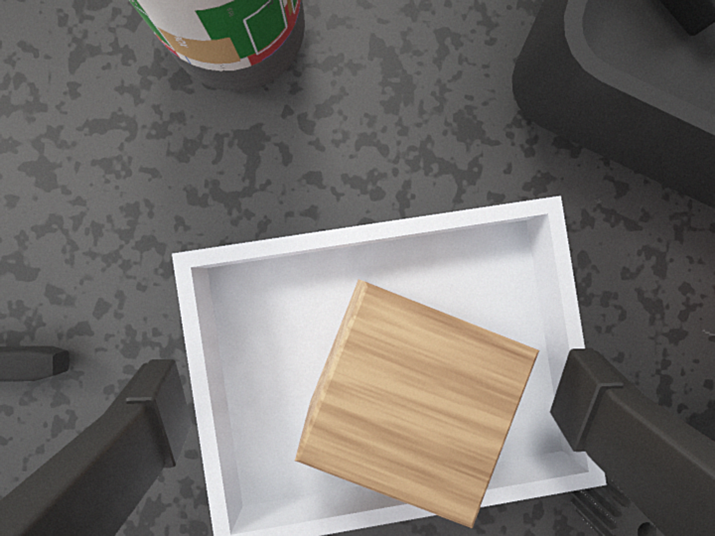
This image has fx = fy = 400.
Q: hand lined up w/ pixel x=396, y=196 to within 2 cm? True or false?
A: false
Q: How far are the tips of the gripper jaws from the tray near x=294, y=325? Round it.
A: 4 cm
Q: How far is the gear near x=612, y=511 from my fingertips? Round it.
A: 9 cm
